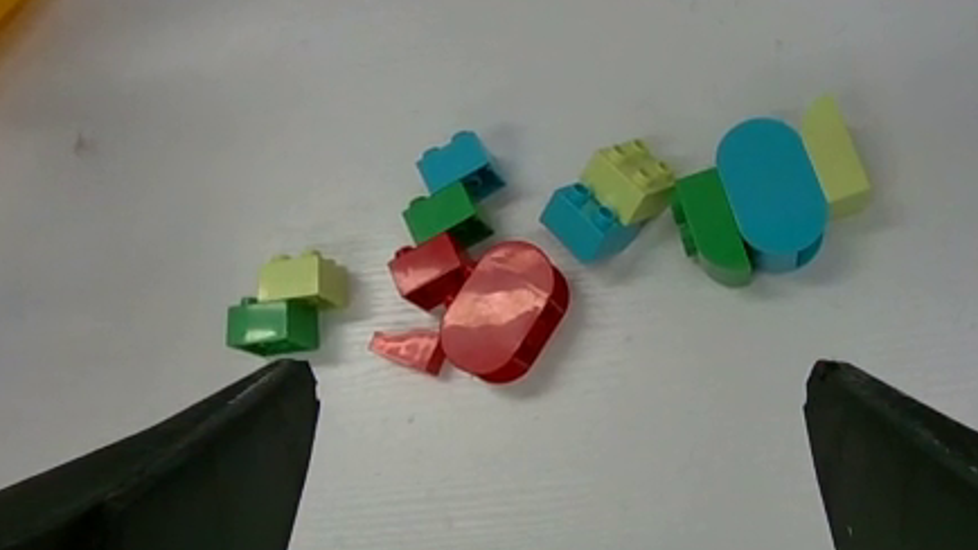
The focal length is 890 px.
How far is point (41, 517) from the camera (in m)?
0.082
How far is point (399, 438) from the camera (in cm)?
41.5
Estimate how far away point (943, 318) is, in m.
0.377
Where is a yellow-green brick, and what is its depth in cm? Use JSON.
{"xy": [830, 147], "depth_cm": 37.6}
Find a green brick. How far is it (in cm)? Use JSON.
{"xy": [445, 213], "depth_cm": 40.7}
